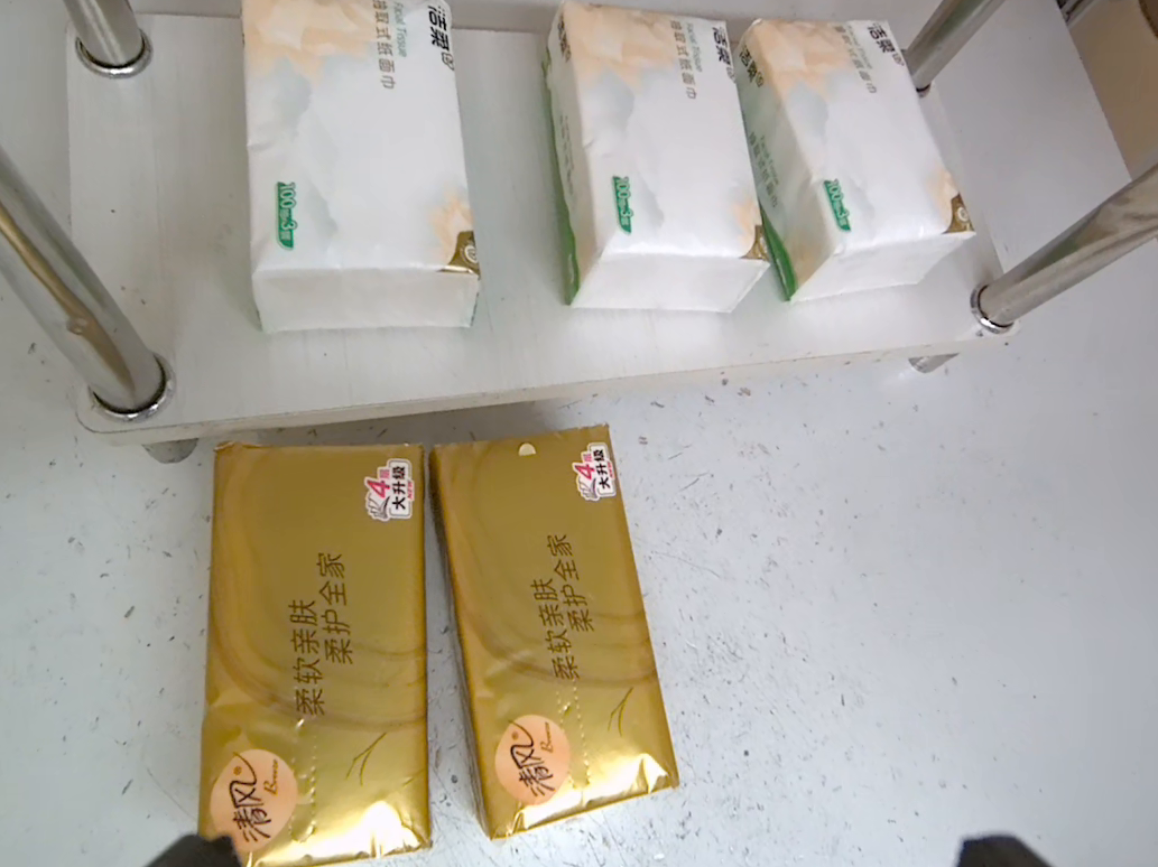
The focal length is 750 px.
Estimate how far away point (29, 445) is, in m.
0.35
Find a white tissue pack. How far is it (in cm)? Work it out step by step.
Location: (352, 112)
Endpoints: (245, 159), (463, 154)
Apparent size = sqrt((463 - 245)**2 + (159 - 154)**2) = 218 px
True size ~ 8.5 cm
Distance from the camera = focal length * true size / apparent size = 750 * 8.5 / 218 = 29.2 cm
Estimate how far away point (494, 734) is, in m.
0.30
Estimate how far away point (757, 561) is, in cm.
43.4
